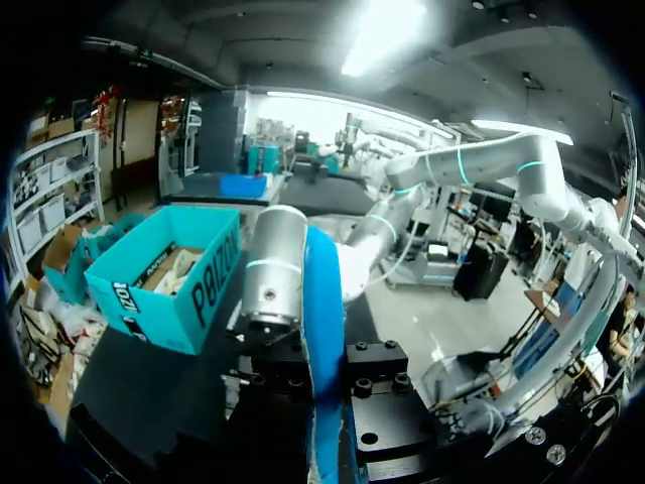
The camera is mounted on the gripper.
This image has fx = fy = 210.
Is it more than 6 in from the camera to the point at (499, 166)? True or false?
True
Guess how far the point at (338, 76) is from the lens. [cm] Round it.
Its depth is about 430 cm.
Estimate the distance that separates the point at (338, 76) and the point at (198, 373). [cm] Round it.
Somewhere around 634 cm.
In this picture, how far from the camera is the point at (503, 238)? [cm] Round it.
Maybe 353 cm.
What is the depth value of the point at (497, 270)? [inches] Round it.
Looks like 69 in.
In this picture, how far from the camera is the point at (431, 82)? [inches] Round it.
The point at (431, 82) sits about 129 in away.
